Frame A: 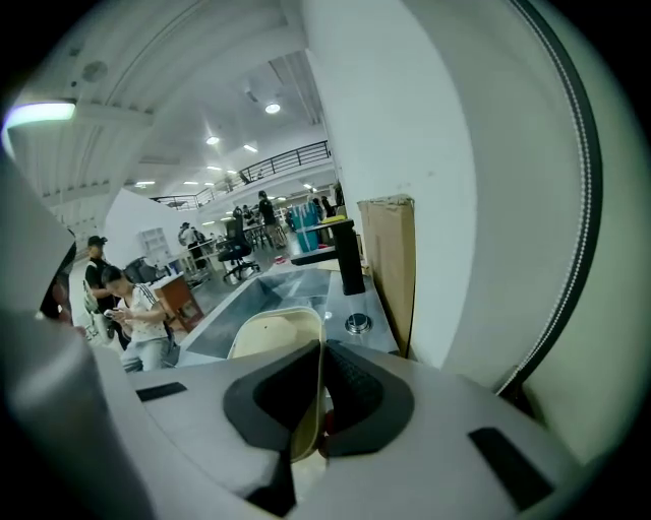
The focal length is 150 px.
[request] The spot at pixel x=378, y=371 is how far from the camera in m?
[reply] about 0.07 metres
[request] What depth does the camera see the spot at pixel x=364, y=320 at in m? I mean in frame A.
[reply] about 0.28 metres
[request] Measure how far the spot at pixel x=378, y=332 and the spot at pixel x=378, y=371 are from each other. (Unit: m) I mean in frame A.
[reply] about 0.20 metres
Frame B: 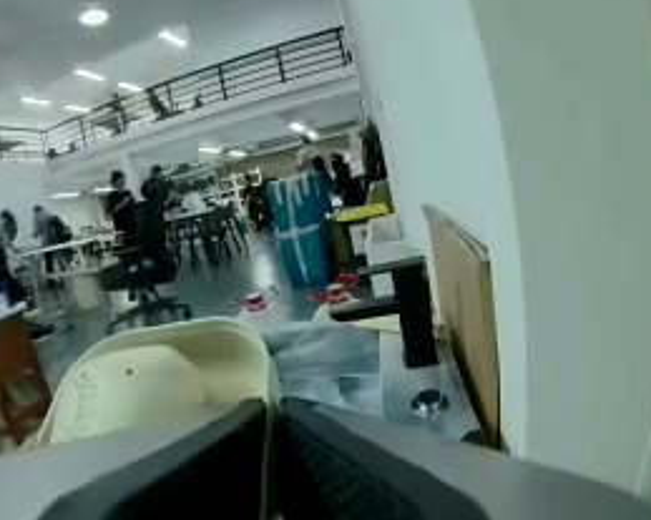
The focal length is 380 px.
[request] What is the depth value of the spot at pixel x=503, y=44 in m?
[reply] about 0.28 metres
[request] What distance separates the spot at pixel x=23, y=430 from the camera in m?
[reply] about 1.83 metres
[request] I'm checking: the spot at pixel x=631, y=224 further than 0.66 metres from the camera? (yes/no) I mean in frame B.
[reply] no
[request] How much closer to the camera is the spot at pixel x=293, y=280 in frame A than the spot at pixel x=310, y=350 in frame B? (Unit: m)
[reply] 0.26 metres
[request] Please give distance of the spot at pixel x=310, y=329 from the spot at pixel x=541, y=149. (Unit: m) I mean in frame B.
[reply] about 0.67 metres
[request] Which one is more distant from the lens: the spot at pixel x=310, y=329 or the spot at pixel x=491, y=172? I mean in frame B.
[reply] the spot at pixel x=310, y=329
